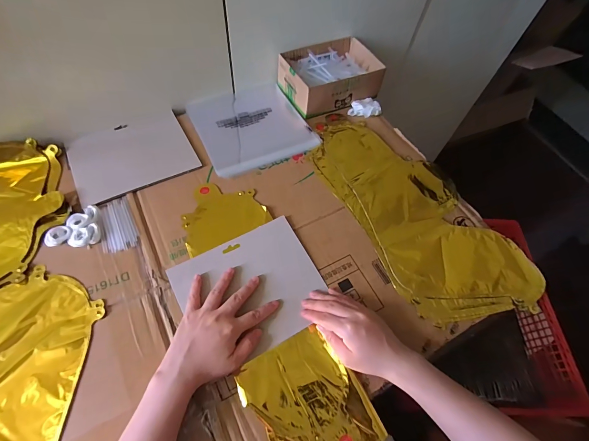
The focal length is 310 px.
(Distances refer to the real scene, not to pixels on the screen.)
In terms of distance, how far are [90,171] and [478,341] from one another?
2.727 ft

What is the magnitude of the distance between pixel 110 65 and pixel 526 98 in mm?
1779

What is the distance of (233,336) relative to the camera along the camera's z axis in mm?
372

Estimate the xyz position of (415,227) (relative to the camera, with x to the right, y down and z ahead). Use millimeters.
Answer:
(196, 12, 498)

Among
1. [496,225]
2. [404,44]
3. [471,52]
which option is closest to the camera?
[404,44]

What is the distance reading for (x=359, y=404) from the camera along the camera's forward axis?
37.6cm

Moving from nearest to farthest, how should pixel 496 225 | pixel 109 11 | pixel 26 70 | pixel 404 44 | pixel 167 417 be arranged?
pixel 167 417 → pixel 26 70 → pixel 109 11 → pixel 404 44 → pixel 496 225

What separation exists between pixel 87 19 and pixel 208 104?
0.755 ft

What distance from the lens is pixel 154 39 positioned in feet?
1.875

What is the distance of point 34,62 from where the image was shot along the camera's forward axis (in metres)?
0.472

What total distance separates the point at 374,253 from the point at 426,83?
3.384 feet

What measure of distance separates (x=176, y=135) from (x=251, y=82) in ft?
0.653

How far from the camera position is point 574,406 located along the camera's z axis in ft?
2.151

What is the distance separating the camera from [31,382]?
1.162ft

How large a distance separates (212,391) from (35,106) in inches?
20.75

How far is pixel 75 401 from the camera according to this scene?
353 millimetres

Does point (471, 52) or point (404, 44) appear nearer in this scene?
point (404, 44)

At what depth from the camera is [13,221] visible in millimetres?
445

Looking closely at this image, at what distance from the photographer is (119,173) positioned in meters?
0.556

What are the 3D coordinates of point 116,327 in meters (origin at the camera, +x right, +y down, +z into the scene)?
(-0.229, 0.139, 0.393)

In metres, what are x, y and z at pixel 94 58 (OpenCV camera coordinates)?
(-0.345, -0.279, 0.527)

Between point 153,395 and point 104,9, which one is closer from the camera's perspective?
point 153,395

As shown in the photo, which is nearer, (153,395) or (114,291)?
(153,395)
